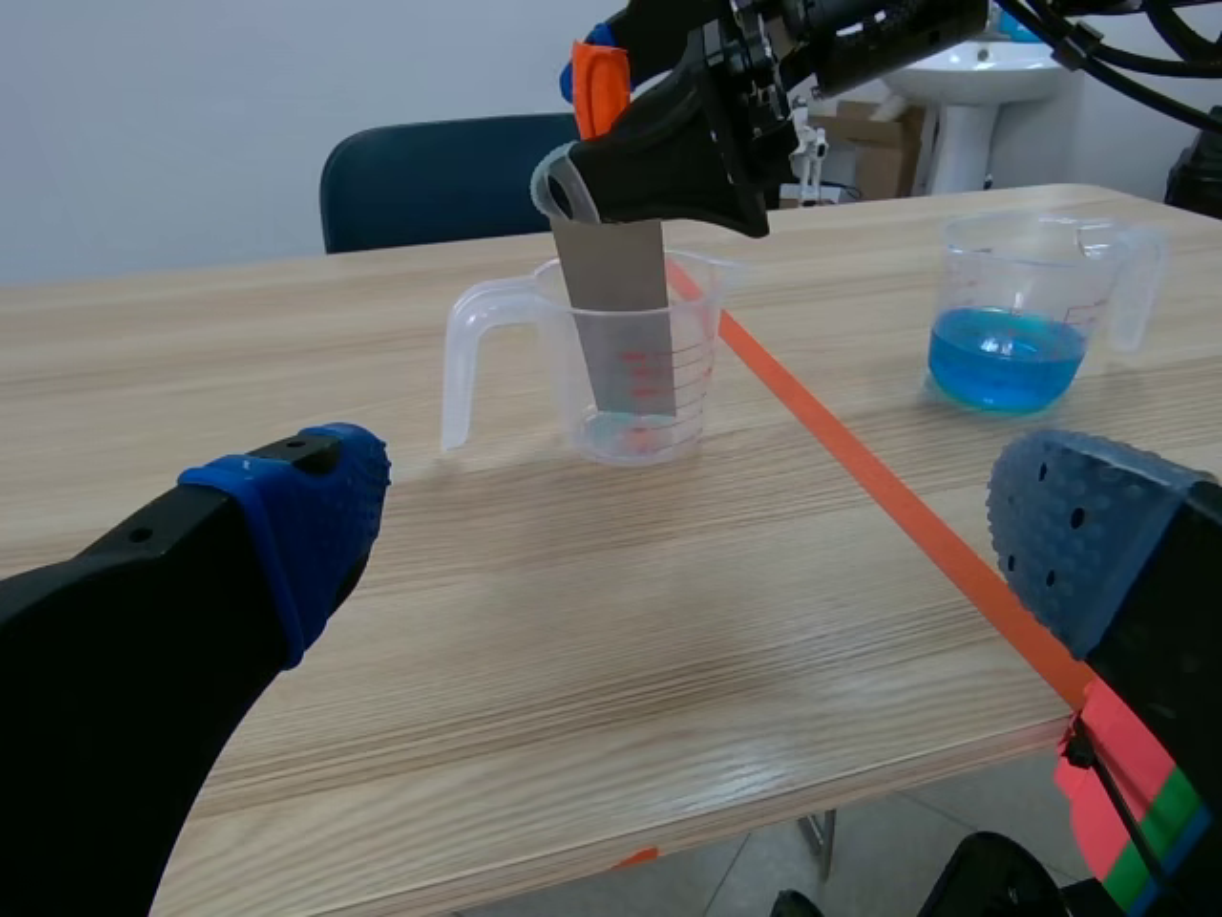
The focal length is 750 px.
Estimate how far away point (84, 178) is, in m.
0.962
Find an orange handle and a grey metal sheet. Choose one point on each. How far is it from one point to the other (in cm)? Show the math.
Orange handle: pixel (598, 81), depth ≈ 32.4 cm
Grey metal sheet: pixel (611, 316), depth ≈ 30.4 cm
Difference in the image plane ≈ 10.7 cm
Depth difference = 32.4 - 30.4 = 2.0 cm
Distance = √(difference in the image plane² + depth difference²) = √(10.7² + 2.0²) = 10.9 cm
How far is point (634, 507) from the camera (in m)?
0.344
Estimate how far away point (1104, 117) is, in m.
2.281
